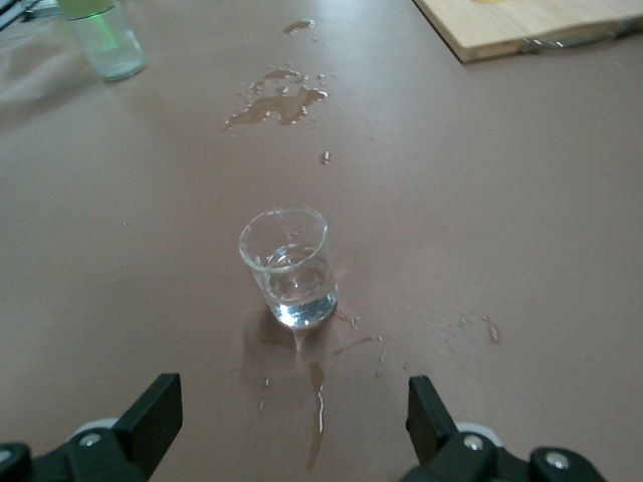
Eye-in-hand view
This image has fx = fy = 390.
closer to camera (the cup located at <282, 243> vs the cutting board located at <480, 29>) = cup
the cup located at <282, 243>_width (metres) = 0.049
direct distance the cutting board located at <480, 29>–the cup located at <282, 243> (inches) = 14.1
